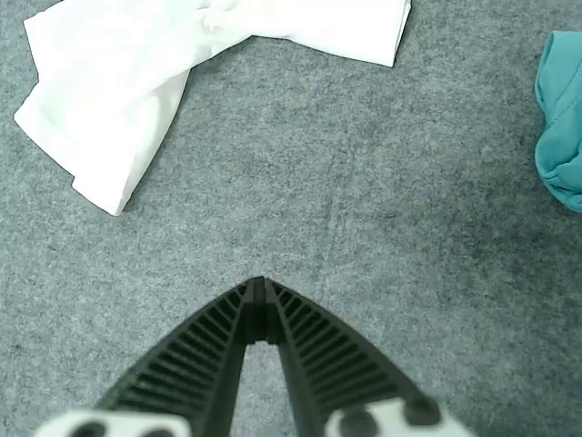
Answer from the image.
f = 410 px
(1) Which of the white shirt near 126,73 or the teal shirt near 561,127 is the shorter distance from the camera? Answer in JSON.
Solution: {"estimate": "teal shirt"}
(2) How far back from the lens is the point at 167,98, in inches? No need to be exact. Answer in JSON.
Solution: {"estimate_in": 12}
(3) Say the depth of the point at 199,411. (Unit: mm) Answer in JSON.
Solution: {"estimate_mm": 80}
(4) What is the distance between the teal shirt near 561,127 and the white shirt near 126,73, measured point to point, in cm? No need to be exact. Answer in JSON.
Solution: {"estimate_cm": 29}
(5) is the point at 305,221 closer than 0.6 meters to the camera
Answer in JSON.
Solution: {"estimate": true}
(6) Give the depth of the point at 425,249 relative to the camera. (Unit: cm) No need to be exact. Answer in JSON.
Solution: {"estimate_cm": 28}
